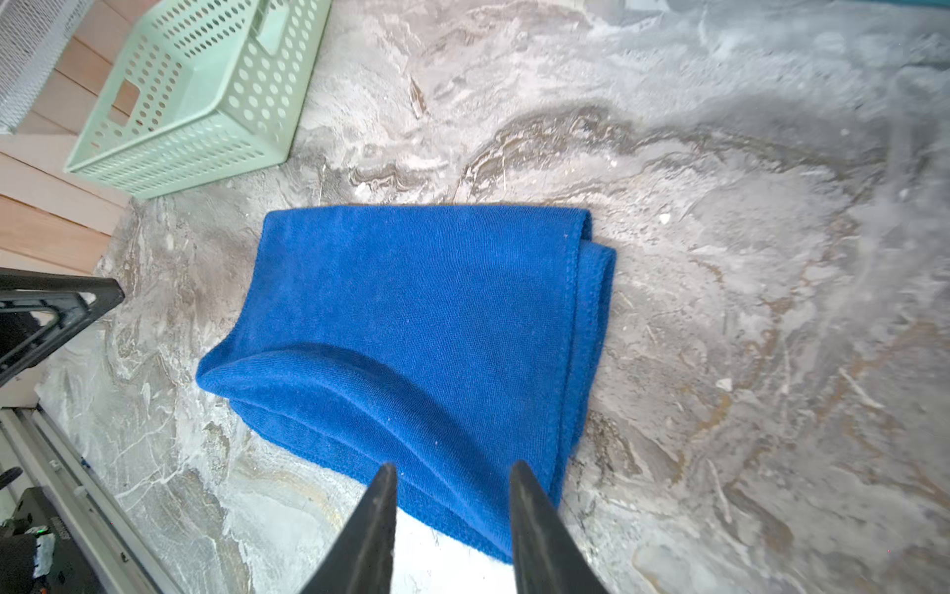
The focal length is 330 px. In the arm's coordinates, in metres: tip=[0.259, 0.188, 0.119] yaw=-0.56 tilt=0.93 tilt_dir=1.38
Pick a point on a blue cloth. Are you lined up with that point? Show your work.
Blue cloth: at (410, 347)
Going straight down, the gripper lands at: (532, 456)
Error right in the picture ≈ -0.073 m
Error up in the picture ≈ 0.062 m
Picture right, in the arm's axes = (cos(yaw), sin(yaw)) = (cos(-0.56), sin(-0.56)) = (0.847, -0.531)
Picture up, in the arm's axes = (-sin(yaw), cos(yaw)) = (0.531, 0.847)
Move = error right × picture right + error up × picture up = -0.073 × (0.847, -0.531) + 0.062 × (0.531, 0.847) = (-0.029, 0.091) m
New position = tip + move = (0.259, 0.188) + (-0.029, 0.091) = (0.230, 0.279) m
Distance to move = √((-0.029)² + 0.091²) = 0.096 m
Lined up (within 0.02 m)? 0.096 ≥ 0.02, so no
